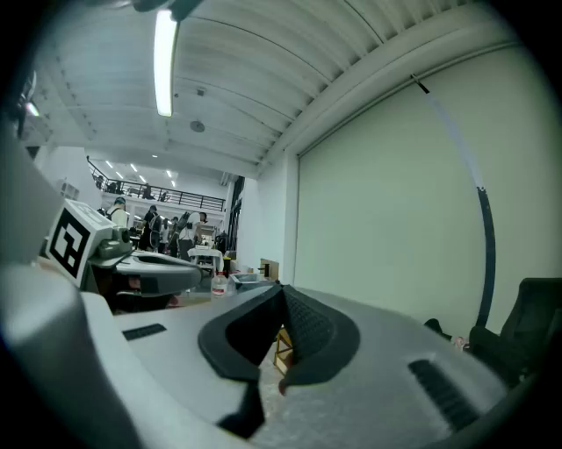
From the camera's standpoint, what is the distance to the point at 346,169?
1225 mm

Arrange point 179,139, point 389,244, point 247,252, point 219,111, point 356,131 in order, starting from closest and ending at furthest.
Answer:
1. point 389,244
2. point 356,131
3. point 219,111
4. point 179,139
5. point 247,252

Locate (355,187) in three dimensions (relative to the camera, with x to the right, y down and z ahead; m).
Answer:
(0.665, -0.310, 1.127)

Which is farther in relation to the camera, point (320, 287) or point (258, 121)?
point (258, 121)

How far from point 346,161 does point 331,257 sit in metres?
0.992

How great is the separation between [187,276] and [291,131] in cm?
209.9

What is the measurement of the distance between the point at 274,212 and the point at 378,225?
1.408 meters

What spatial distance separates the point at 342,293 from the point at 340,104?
1918mm

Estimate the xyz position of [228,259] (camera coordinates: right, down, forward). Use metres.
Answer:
(-1.506, 1.063, 3.397)

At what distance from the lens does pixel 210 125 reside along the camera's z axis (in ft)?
5.456

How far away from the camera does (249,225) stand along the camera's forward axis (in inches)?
115.55

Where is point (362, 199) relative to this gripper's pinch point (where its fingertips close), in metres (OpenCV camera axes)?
(0.694, -0.237, 0.947)

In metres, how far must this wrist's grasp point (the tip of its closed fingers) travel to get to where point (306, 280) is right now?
1.510

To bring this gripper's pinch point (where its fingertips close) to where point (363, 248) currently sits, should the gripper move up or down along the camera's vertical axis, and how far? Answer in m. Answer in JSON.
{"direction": "down", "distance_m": 0.180}

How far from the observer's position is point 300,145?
1787mm

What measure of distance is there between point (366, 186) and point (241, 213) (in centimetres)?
343.8

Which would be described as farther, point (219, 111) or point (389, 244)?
point (219, 111)

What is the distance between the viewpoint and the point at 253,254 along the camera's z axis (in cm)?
247.2

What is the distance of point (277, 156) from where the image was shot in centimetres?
222.4

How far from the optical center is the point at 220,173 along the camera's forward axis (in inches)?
256.14

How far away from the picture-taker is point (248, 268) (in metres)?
2.545

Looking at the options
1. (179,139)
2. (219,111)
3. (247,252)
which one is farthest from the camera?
(247,252)

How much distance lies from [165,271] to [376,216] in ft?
3.928

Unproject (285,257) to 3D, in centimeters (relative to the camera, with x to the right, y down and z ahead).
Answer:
(2.6, 45.9, 160.5)

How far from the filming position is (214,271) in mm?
2377

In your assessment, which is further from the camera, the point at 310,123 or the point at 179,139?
the point at 179,139

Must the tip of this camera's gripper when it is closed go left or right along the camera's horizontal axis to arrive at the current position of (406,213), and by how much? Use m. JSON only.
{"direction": "right", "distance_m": 0.871}
